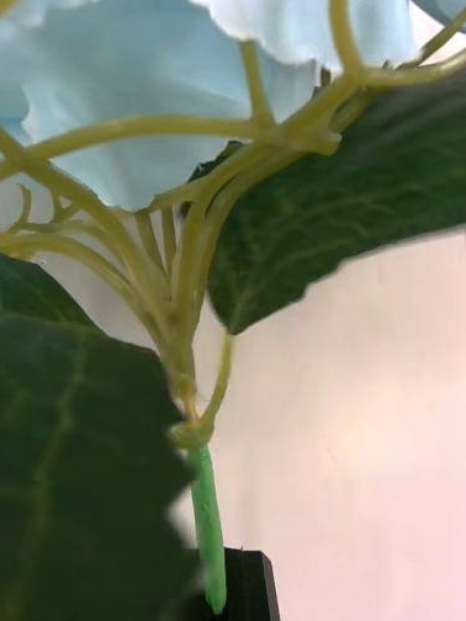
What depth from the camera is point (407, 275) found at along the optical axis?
0.139 meters

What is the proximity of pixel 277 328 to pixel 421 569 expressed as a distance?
8.0cm

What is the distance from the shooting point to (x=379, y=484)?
13.6cm

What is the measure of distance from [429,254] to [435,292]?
1.1 centimetres

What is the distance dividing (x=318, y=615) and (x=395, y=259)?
0.102 m

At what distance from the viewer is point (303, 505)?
133 millimetres

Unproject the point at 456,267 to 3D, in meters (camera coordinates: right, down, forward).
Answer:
(0.064, -0.012, 0.141)

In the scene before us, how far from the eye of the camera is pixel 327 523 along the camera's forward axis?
0.437 ft

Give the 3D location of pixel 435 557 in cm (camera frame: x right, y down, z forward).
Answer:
(5.8, 7.1, 13.7)

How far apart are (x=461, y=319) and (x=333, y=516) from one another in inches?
2.63

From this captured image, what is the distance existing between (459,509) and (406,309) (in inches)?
2.34

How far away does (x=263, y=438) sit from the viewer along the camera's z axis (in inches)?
5.19

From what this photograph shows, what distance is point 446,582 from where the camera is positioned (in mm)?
137

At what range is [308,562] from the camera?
0.132 m

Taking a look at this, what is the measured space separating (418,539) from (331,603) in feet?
0.100

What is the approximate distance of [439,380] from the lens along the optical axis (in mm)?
139

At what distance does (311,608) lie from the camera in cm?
13.2

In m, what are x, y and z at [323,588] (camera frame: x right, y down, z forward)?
(0.025, 0.078, 0.133)
